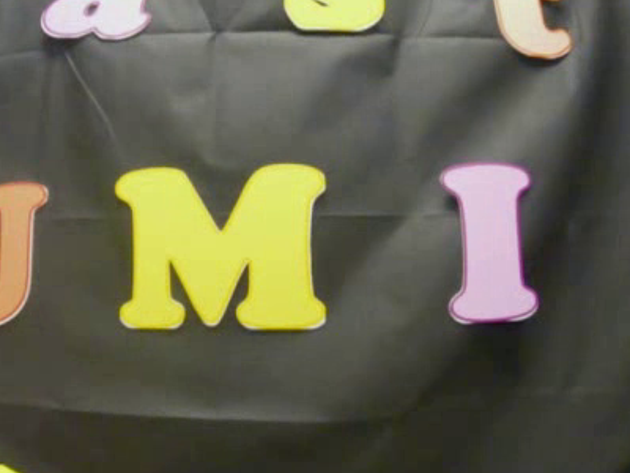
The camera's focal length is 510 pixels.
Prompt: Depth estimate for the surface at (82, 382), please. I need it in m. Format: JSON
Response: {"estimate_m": 0.800}

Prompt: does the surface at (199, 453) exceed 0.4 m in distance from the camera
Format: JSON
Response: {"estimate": true}

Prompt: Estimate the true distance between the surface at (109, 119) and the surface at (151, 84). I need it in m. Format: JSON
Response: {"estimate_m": 0.108}

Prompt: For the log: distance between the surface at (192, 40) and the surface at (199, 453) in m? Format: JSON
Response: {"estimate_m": 0.871}

